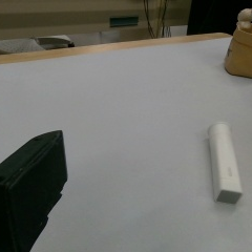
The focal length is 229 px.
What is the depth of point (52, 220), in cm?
17.6
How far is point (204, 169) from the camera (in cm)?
23.1
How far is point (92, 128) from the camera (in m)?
0.265
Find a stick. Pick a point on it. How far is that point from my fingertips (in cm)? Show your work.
Where the fingertips would meet: pixel (161, 141), depth: about 11.4 cm
Stick: pixel (225, 162), depth: about 21.2 cm
Ahead = object depth - fingertip depth = 21.2 - 11.4 = 9.8 cm
Right of the fingertips: about 6.8 cm
Down from the fingertips: about 2.6 cm
Straight-line distance = sqrt(ahead^2 + right^2 + down^2) = sqrt(9.8^2 + 6.8^2 + 2.6^2) = 12.2 cm
